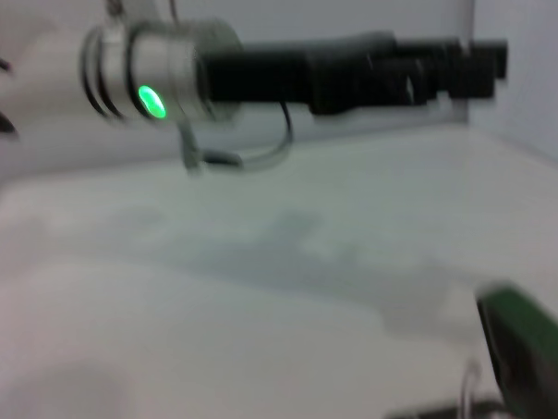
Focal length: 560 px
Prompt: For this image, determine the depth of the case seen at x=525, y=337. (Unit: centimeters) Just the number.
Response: 22.5

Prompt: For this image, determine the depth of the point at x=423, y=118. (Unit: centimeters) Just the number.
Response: 77.1

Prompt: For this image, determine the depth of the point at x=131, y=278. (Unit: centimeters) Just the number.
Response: 42.3

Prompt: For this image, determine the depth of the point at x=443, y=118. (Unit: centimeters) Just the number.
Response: 77.1

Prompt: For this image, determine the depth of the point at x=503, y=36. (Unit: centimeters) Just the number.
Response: 65.9

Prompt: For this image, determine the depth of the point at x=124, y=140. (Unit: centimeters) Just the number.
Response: 69.2

